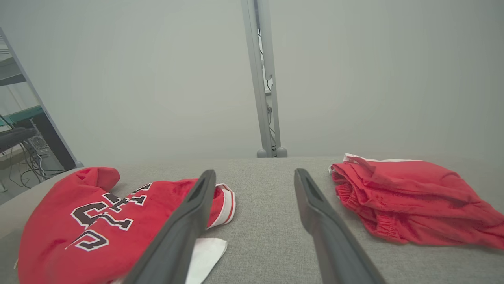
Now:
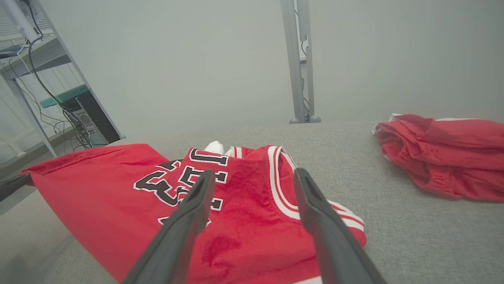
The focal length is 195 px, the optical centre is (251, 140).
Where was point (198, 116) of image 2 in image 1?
[164, 144]
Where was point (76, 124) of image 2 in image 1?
[27, 147]
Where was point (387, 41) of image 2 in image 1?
[343, 82]
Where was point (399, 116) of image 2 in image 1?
[351, 157]
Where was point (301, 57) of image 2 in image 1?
[266, 90]
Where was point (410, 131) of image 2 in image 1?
[358, 176]
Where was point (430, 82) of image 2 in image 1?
[382, 119]
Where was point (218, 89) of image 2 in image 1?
[186, 118]
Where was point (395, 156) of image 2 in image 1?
[345, 201]
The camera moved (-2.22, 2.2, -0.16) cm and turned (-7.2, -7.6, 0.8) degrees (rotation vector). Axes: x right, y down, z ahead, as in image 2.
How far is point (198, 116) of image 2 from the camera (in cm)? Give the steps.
Match in image 1: (164, 144)
Lens distortion: small
With the camera's turn undone = (164, 144) rotated by (7.2, 7.6, -0.8) degrees = (193, 121)
Parallax in x = 193 − 198 = -5 px, too small to triangulate
Estimated depth ≈ 83.8 cm
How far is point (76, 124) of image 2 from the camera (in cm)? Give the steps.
Match in image 1: (27, 147)
Lens distortion: too large to triangulate
Estimated depth ≈ 126.0 cm
